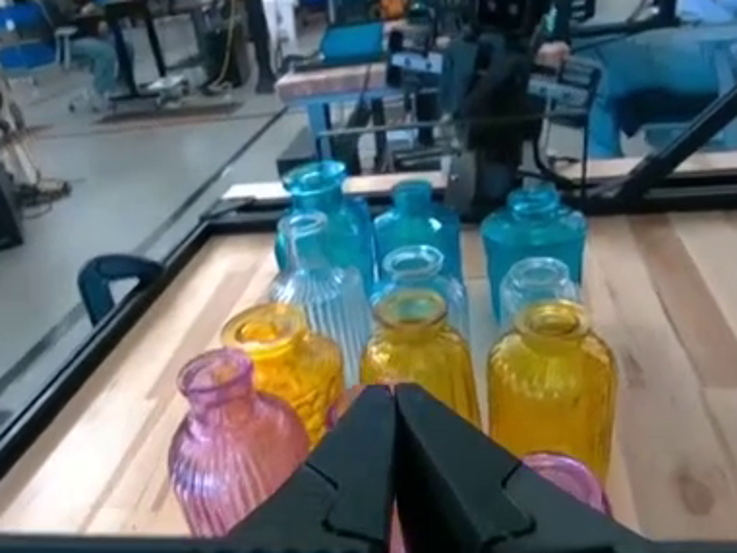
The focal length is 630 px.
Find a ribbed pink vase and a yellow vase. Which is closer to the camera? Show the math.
Ribbed pink vase: at (240, 437), depth ~ 24.3 cm
Yellow vase: at (294, 356), depth ~ 31.5 cm
Comparison: 24.3 < 31.5
Closer to the camera: ribbed pink vase
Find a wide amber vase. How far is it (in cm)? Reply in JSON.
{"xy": [416, 350], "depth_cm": 28.6}
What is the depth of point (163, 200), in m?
3.652
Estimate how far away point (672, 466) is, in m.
0.384
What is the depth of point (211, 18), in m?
5.309
